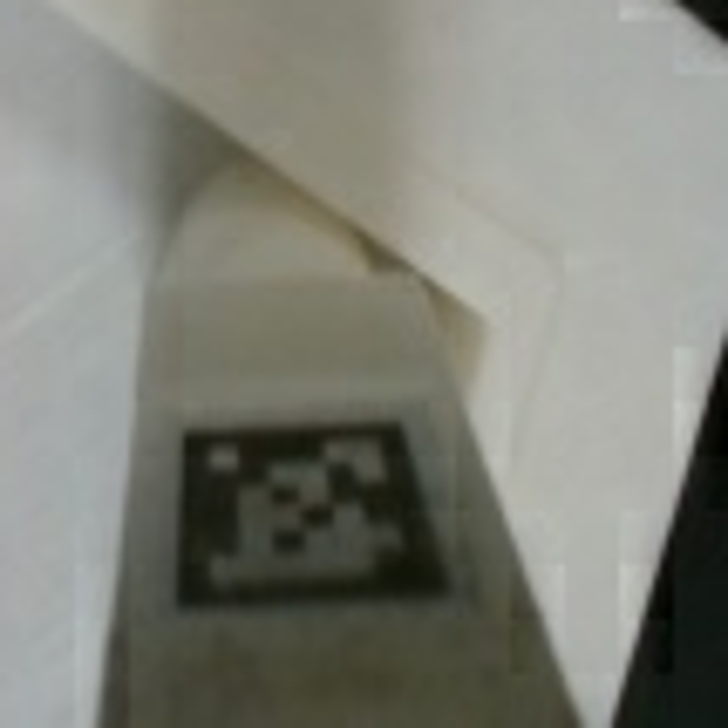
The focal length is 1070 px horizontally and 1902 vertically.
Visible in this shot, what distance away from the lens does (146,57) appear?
11.7 cm

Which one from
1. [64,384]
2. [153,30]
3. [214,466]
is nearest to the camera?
[214,466]

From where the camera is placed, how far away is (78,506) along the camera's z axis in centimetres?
15.2

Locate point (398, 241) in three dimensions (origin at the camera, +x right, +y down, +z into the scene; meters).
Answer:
(0.004, -0.008, 0.125)

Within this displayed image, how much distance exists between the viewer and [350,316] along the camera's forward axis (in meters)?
0.100

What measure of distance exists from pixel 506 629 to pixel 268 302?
0.037m

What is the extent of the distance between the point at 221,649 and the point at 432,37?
6.3 cm

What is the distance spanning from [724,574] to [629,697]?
0.058ft

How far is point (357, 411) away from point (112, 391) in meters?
0.070

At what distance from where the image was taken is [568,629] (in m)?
0.139

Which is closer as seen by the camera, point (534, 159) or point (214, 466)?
point (214, 466)

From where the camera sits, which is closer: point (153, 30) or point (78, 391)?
point (153, 30)

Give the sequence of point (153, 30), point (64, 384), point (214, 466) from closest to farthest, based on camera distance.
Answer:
point (214, 466) < point (153, 30) < point (64, 384)

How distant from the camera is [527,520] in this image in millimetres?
135

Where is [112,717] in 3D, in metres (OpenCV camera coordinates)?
(-0.015, 0.012, 0.065)

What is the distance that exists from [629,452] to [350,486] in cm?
6.3

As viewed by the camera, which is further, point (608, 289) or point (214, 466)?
point (608, 289)

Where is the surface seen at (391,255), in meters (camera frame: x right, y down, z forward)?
(0.003, -0.007, 0.128)

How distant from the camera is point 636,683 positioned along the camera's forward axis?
0.174 metres

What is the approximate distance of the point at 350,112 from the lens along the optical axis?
0.122 m

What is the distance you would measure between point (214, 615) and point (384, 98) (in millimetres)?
58

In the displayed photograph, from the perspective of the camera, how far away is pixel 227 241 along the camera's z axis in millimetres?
131

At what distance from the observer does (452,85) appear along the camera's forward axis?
12.3cm
